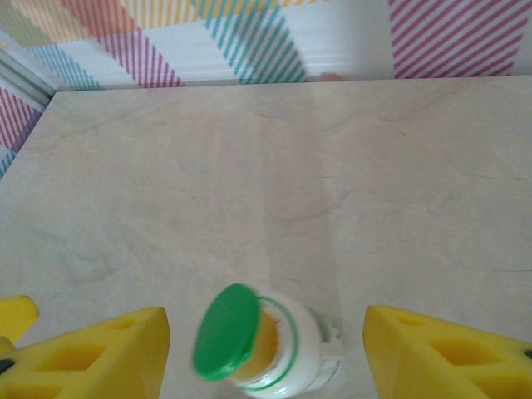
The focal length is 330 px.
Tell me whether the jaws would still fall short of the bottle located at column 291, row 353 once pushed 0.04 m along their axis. No.
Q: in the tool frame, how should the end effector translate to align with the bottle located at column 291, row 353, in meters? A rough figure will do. 0.01 right, then 0.05 down
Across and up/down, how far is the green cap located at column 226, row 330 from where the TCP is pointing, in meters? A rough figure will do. 0.02 left, then 0.03 down
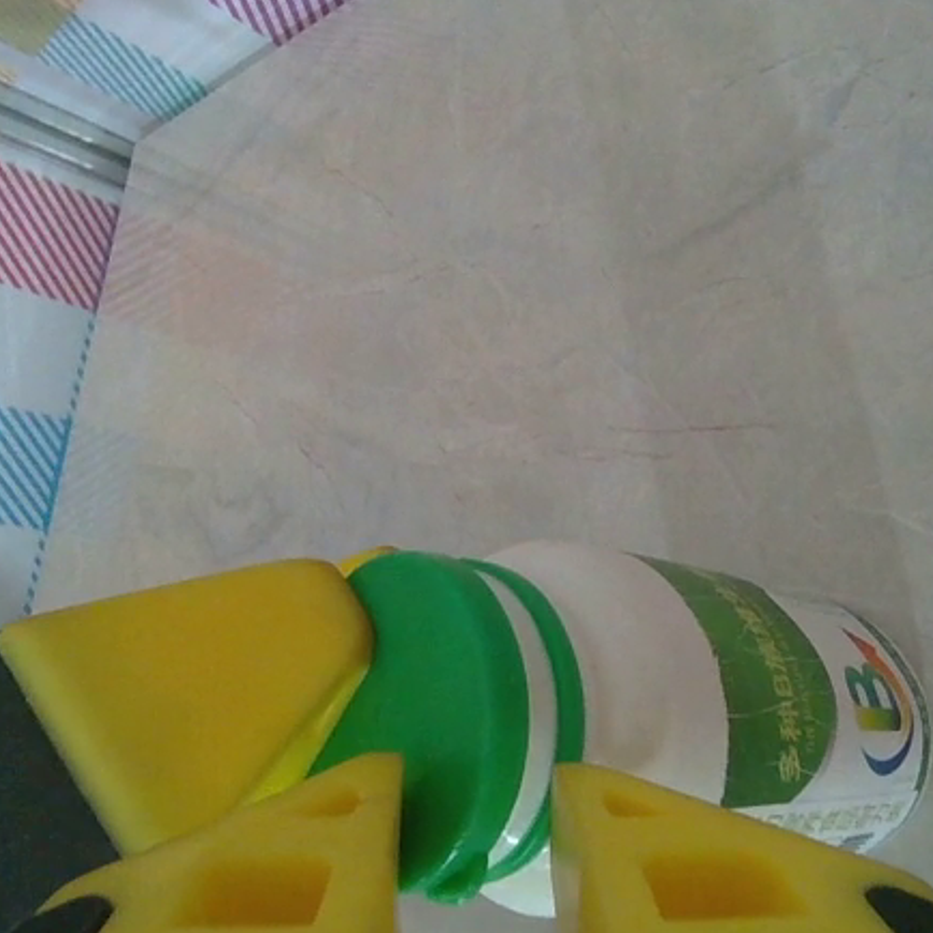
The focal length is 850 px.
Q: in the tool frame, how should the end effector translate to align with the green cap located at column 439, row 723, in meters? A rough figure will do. 0.00 left, then 0.01 up
